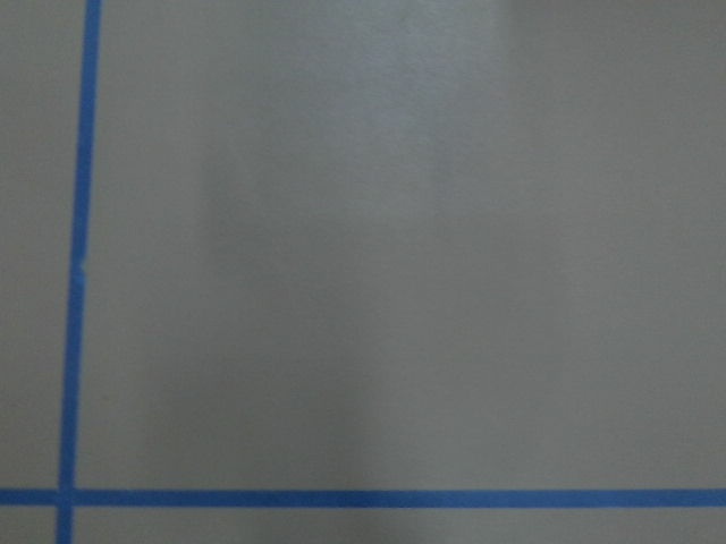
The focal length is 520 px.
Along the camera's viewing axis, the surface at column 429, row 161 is 31.9 centimetres out.
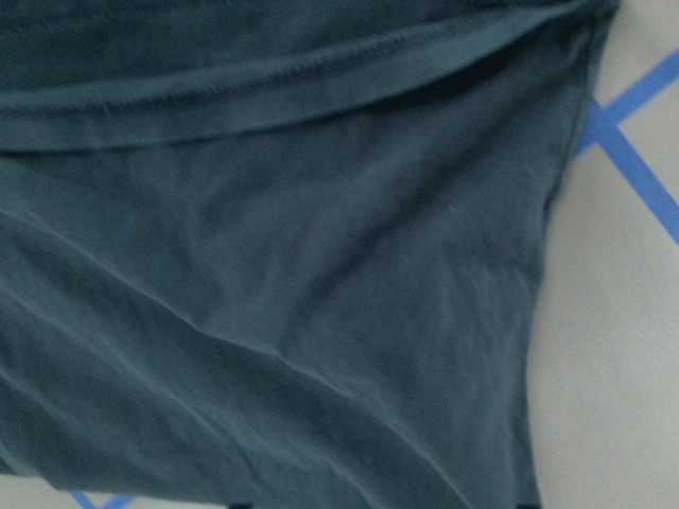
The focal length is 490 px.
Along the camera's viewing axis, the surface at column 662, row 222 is 22.1 centimetres out.
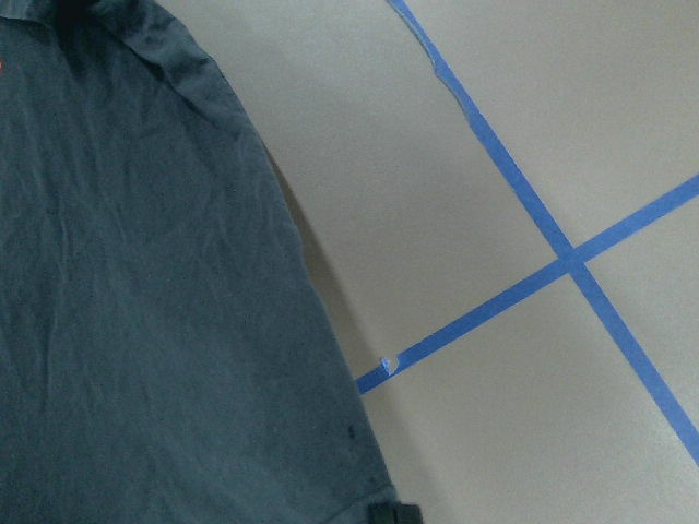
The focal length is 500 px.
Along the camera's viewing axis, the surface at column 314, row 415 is 27.4 centimetres out.
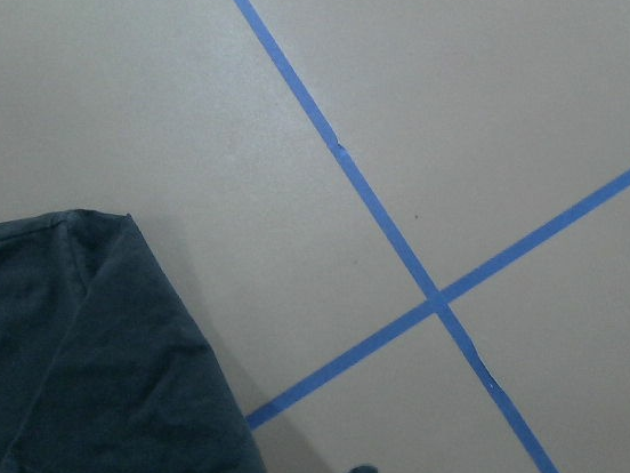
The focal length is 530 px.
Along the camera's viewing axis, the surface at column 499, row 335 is 35.0 centimetres out.
